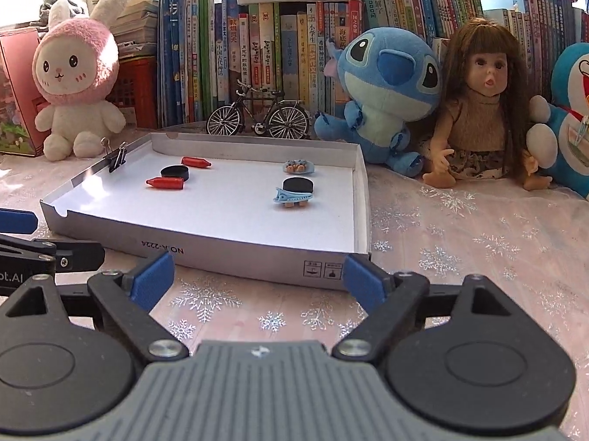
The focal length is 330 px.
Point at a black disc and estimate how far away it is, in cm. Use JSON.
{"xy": [295, 184], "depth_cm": 35.9}
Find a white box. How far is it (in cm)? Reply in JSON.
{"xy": [222, 225], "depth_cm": 29.7}
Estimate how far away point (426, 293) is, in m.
0.080
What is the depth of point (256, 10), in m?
0.505
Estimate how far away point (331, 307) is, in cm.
20.5
